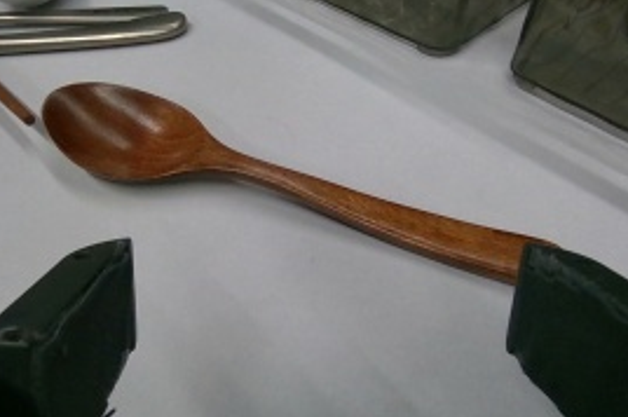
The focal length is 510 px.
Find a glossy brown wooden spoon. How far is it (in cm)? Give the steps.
Pixel: (120, 130)
Edge pixels: (44, 114), (550, 245)
Size in pixels = √((550 − 44)² + (245 − 114)²) = 523 px
Actual size ≈ 17.5 cm
Distance from the camera = focal length × actual size / size in pixels = 510 × 17.5 / 523 = 17.1 cm
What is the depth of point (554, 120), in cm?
18.6
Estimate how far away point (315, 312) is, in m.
0.147
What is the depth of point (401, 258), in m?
0.155
